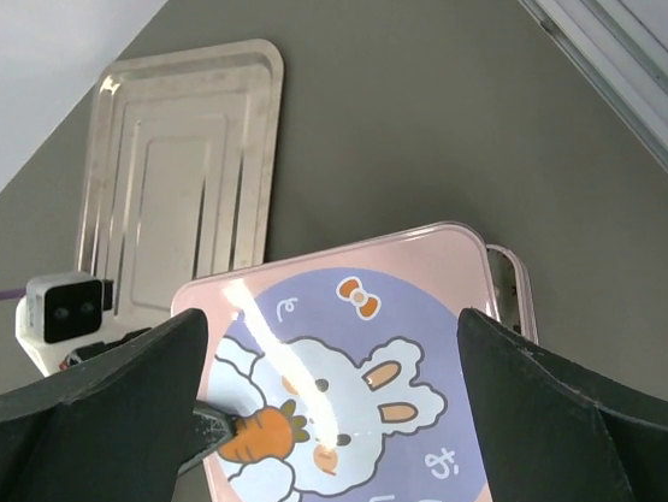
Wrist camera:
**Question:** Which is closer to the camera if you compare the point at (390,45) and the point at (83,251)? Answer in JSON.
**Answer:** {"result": "point at (390,45)"}

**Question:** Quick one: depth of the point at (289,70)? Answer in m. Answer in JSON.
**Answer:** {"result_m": 0.434}

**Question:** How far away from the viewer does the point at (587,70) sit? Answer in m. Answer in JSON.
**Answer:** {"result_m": 0.323}

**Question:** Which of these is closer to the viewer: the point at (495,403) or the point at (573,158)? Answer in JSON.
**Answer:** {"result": "point at (495,403)"}

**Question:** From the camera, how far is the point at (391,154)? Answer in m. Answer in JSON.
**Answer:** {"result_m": 0.382}

